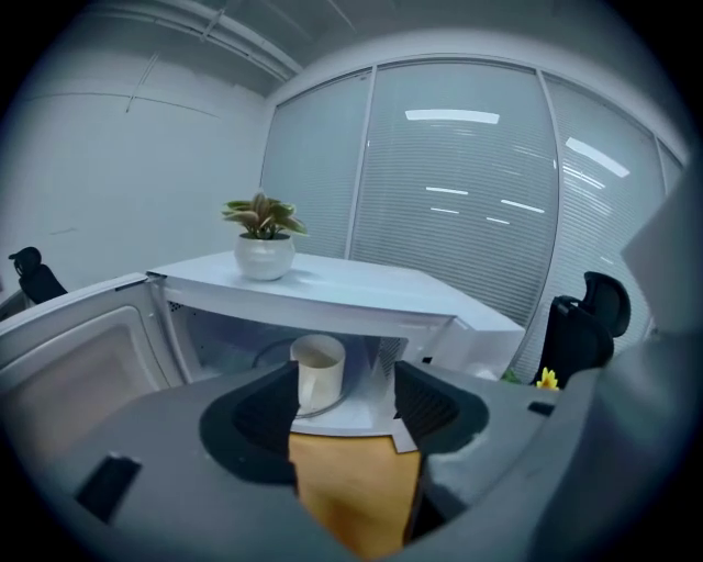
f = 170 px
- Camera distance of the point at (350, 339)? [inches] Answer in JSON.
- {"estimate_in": 15.3}
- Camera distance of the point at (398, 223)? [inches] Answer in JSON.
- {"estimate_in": 33.9}
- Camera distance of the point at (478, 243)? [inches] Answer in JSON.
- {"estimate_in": 26.7}
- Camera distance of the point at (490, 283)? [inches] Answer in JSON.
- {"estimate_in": 26.5}
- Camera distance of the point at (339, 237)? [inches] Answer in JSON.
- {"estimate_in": 41.9}
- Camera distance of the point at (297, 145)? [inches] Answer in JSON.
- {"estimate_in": 45.4}
